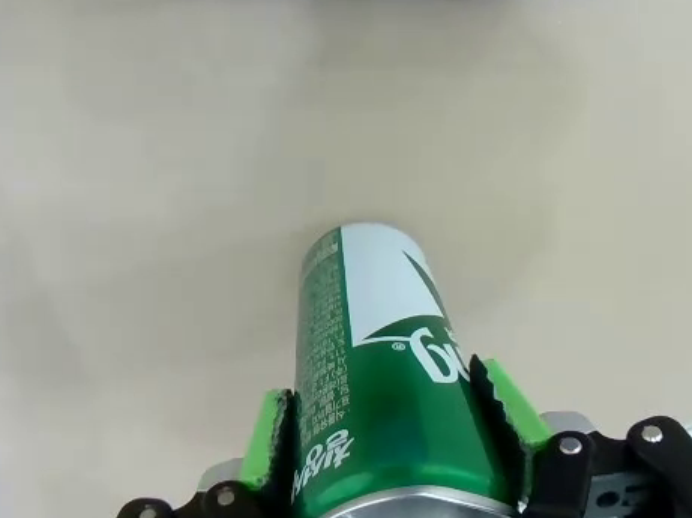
Tell me the distance from the viewpoint to pixel <448, 349>.
A) 25.6 cm
B) 7.1 cm
C) 48.7 cm
D) 13.5 cm
Answer:
D)
How far away does pixel <65, 108> sit from the point where this was shot?
A) 18.3 cm
B) 36.3 cm
Answer:
A)
I wonder if pixel <352, 68> is further away from the camera than pixel <590, 476>.
A) Yes
B) No
Answer:
A)
What's the distance to pixel <309, 71> from the camera position?
A) 35.6 cm
B) 68.9 cm
C) 18.4 cm
Answer:
C)
How far does pixel <309, 71> sit from pixel <448, 349>?
A) 17.1 cm
B) 26.8 cm
C) 11.0 cm
D) 7.0 cm
Answer:
C)
